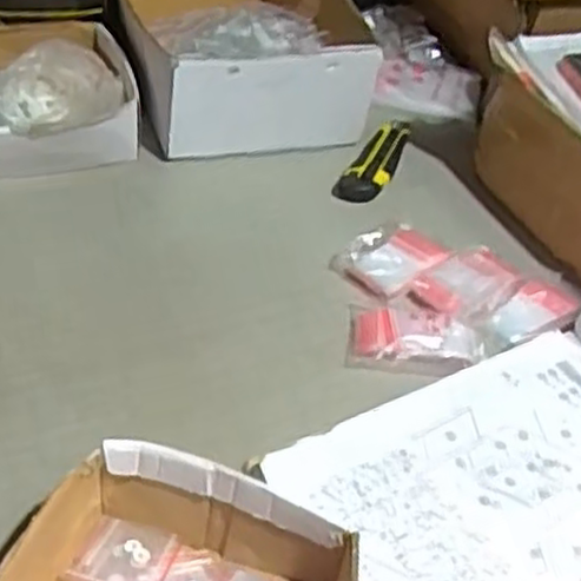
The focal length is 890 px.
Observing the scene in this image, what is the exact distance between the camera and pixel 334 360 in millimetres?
661

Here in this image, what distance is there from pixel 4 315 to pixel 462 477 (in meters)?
0.350

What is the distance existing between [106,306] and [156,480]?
0.666 ft

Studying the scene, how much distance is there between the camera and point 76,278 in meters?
0.696

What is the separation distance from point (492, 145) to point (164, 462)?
459mm

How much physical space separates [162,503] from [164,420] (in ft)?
0.299

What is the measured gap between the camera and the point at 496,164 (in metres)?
0.822

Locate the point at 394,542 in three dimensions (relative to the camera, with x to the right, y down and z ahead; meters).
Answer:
(0.062, 0.155, 0.555)

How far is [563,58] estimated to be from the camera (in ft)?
2.529

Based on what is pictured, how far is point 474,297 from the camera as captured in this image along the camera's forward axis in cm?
70.5

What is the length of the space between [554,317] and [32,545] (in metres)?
0.442

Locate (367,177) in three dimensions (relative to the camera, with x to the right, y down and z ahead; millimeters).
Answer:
(67, -101, 803)

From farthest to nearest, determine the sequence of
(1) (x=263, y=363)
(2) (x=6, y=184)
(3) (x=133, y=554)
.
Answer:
(2) (x=6, y=184) → (1) (x=263, y=363) → (3) (x=133, y=554)

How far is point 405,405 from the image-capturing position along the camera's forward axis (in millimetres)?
631

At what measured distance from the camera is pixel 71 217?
75.1 centimetres

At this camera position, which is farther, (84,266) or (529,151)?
(529,151)

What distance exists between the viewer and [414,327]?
0.673 meters

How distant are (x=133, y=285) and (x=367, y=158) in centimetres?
26.0

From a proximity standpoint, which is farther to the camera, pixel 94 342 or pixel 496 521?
pixel 94 342

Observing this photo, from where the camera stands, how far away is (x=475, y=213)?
0.822 m

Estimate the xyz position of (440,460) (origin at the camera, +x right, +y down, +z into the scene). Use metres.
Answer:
(0.098, 0.113, 0.605)

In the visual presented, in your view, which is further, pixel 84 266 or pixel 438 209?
pixel 438 209

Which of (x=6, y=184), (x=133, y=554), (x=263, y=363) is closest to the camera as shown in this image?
(x=133, y=554)
